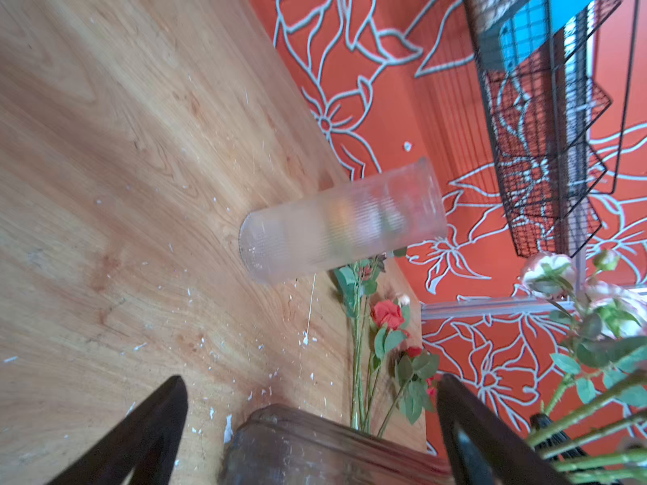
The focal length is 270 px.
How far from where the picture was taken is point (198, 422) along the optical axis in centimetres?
22.4

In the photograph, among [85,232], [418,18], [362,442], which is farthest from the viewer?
[418,18]

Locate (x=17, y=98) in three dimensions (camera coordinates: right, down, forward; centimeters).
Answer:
(-19.6, -8.6, 16.1)

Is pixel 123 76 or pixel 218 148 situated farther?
pixel 218 148

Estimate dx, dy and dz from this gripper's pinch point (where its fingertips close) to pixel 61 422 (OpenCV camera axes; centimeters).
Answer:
(-14.8, 5.1, 5.9)

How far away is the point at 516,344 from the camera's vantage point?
791mm

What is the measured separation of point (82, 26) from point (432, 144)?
21.30 inches

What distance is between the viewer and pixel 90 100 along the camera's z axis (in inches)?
7.72

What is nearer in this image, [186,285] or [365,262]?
[186,285]

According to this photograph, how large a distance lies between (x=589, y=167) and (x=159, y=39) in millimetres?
694

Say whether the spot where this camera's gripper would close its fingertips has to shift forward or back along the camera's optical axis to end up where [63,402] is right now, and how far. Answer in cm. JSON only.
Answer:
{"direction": "forward", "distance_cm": 6.2}

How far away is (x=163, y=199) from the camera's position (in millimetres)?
233

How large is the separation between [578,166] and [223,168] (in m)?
0.598

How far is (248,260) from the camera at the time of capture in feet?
0.974

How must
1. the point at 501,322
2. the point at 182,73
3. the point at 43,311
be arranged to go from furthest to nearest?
the point at 501,322 → the point at 182,73 → the point at 43,311

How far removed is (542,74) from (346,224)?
43.0cm

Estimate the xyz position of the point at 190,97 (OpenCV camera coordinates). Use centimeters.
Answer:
(-14.2, -14.5, 27.8)

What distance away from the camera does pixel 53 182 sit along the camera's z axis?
17.0cm

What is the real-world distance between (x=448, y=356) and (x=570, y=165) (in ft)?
1.897

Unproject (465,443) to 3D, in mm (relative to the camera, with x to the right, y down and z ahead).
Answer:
(42, 56, 85)

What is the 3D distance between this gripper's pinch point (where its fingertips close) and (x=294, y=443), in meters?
0.167

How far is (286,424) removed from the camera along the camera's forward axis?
240 mm

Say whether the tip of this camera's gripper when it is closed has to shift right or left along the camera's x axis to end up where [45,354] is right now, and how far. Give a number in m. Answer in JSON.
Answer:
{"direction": "left", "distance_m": 0.159}

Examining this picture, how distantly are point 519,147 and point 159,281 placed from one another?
0.619 metres

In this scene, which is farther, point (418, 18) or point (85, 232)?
point (418, 18)

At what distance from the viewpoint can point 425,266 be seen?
0.822 meters

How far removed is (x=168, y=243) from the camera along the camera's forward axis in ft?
0.752
